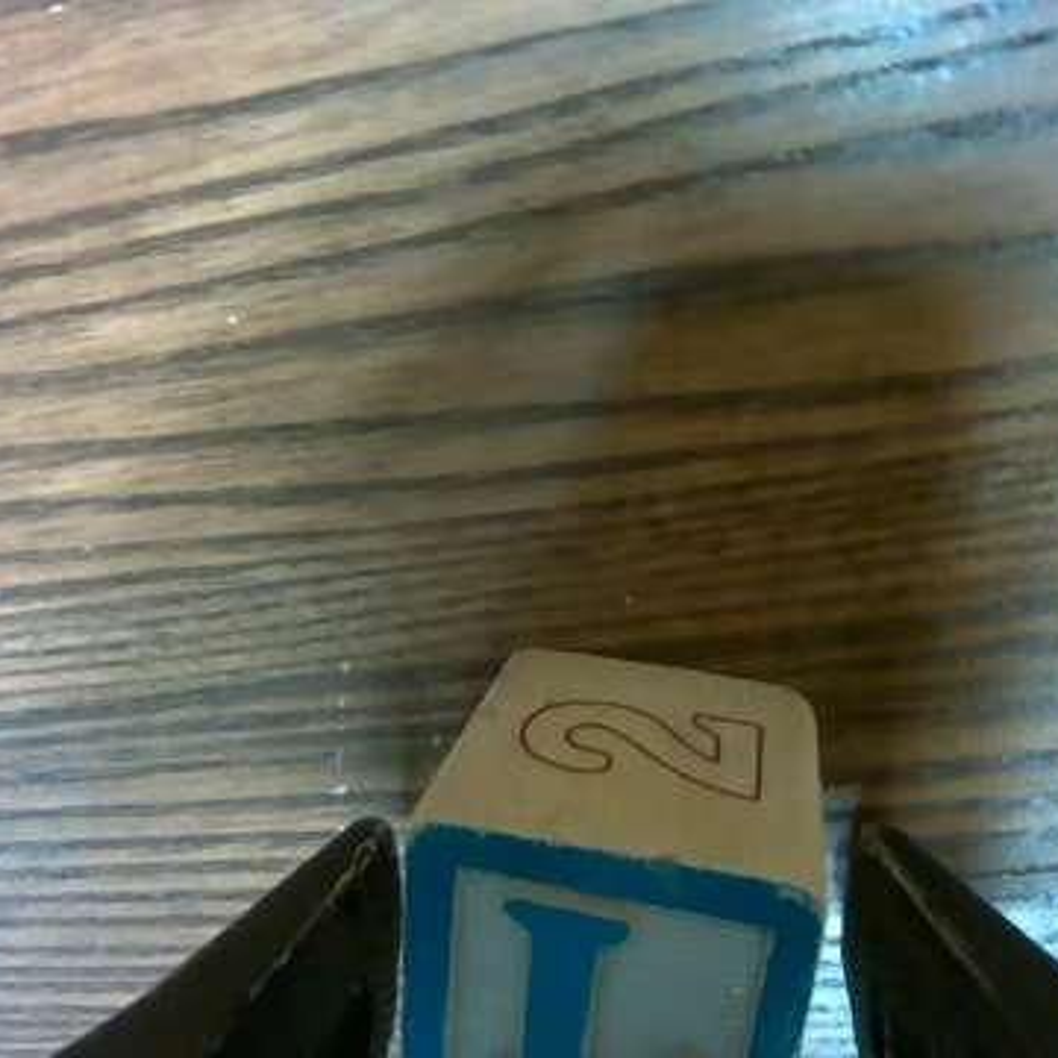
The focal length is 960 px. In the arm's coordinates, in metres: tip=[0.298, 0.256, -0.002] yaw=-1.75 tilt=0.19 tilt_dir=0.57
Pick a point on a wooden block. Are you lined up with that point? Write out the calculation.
Wooden block: at (621, 771)
Going straight down, the gripper lands at: (615, 874)
Offset right in the image ≈ 0.003 m
Offset up in the image ≈ 0.019 m
Image right, in the arm's axes = (cos(yaw), sin(yaw)) = (cos(-1.75), sin(-1.75)) = (-0.178, -0.984)
Image up, in the arm's axes = (-sin(yaw), cos(yaw)) = (0.984, -0.178)
Move = offset right · image right + offset up · image up = 0.003 · (-0.178, -0.984) + 0.019 · (0.984, -0.178) = (0.018, -0.006) m
Goal = tip + move = (0.298, 0.256) + (0.018, -0.006) = (0.316, 0.250) m
Distance to move = √(0.018² + (-0.006)²) = 0.019 m
Lined up (within 0.02 m)? 0.019 < 0.02, so yes
